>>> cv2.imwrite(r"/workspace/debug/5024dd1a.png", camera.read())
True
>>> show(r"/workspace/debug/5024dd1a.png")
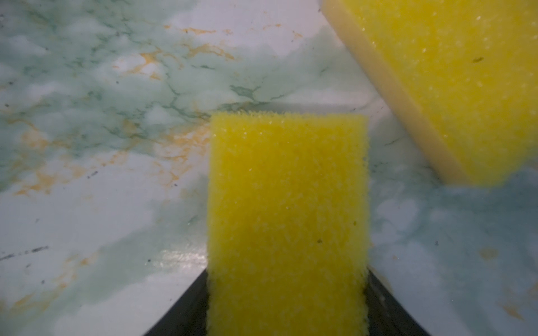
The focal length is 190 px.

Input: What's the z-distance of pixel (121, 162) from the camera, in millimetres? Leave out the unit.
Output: 101
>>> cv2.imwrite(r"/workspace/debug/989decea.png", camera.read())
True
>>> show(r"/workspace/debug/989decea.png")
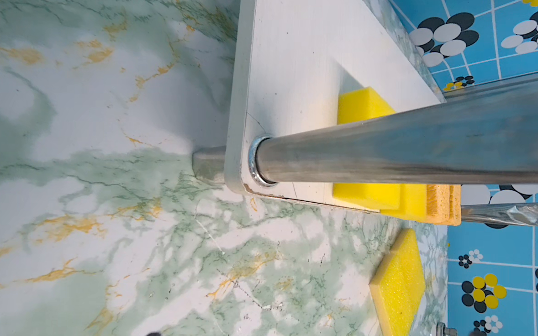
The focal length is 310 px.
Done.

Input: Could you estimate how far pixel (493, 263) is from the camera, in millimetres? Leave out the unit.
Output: 678
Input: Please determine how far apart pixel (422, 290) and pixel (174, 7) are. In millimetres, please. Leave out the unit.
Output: 536
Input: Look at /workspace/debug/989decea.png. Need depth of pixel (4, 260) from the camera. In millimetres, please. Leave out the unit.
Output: 161
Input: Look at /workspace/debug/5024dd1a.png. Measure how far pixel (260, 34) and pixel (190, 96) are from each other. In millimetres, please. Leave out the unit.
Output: 50
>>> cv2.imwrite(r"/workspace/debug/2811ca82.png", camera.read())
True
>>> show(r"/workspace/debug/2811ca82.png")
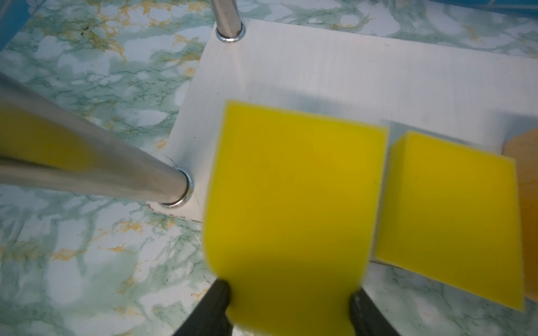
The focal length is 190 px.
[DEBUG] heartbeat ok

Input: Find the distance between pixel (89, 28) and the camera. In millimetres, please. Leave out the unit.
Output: 293
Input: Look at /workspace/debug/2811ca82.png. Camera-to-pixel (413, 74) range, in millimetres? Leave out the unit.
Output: 178
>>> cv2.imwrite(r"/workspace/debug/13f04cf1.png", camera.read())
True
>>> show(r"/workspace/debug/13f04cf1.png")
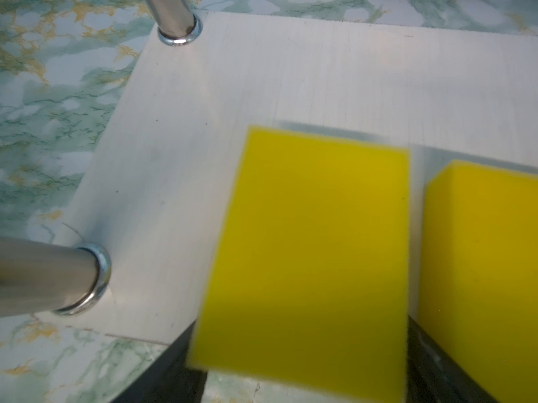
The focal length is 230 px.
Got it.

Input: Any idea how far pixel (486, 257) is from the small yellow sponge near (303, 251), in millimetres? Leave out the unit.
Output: 68
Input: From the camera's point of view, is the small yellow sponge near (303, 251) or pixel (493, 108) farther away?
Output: pixel (493, 108)
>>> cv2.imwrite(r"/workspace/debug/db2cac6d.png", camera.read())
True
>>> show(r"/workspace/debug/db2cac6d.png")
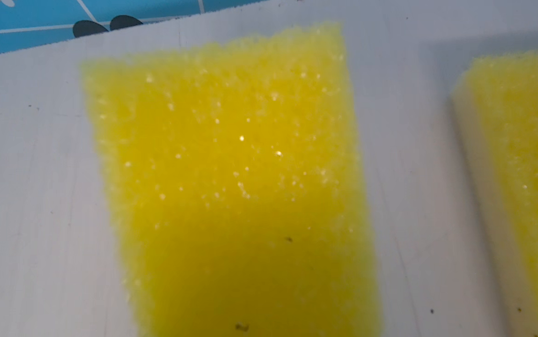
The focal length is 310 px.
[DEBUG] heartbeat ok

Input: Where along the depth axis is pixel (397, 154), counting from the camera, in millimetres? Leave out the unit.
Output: 139
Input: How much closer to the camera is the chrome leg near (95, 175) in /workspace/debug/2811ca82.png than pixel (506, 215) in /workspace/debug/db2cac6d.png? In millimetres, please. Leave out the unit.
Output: 27
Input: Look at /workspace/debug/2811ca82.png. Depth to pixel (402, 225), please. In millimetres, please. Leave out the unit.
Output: 115
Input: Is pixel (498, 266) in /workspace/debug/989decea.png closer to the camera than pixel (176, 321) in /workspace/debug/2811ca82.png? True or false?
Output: False.
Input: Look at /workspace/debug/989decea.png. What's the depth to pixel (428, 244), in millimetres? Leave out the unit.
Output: 610
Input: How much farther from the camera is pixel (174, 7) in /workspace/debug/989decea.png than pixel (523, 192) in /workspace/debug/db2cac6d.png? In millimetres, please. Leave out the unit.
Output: 123
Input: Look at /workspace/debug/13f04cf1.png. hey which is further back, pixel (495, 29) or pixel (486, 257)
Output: pixel (495, 29)
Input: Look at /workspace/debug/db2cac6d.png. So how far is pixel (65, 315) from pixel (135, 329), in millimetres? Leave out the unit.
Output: 32
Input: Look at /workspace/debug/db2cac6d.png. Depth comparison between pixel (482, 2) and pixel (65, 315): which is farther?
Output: pixel (482, 2)
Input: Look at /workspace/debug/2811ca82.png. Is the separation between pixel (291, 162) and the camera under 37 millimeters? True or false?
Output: False.
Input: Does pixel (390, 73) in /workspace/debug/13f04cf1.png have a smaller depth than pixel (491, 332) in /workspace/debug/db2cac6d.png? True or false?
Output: False.
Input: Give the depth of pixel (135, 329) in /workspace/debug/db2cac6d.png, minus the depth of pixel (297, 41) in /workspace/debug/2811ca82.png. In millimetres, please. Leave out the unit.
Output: -72
